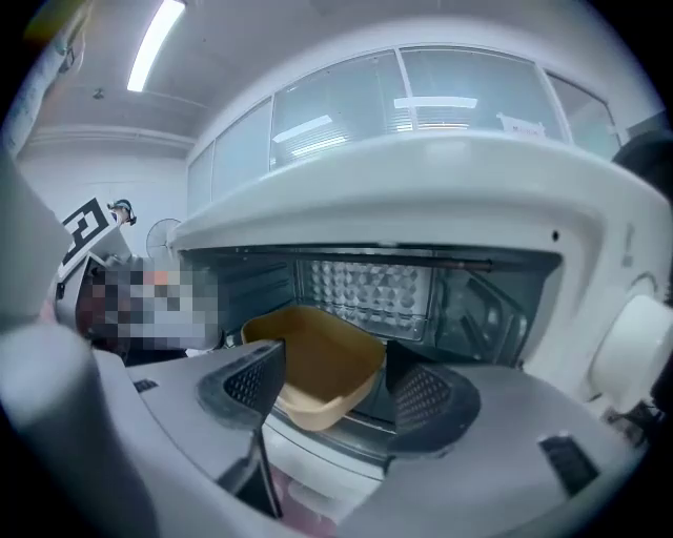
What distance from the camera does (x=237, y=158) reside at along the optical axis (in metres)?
1.243

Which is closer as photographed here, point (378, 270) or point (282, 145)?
point (378, 270)

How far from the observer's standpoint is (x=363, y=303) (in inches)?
12.62

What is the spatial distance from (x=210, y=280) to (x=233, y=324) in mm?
88

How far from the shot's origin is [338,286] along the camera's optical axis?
1.118ft

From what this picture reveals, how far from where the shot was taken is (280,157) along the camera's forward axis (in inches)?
40.97

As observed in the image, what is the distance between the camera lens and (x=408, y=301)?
27.9cm

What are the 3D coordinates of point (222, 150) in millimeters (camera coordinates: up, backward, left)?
(1322, -1342, 1322)

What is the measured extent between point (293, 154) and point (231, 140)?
3.365 feet

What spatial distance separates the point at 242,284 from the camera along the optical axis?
25.8 centimetres

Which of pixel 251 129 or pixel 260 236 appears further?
pixel 251 129

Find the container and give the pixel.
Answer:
(315,364)

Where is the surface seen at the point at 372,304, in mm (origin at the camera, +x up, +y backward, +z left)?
(-78, -311, -72)

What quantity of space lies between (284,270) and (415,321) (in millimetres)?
299

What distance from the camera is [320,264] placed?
35.1 centimetres

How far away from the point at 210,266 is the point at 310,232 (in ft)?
0.759

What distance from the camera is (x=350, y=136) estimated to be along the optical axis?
0.807 m
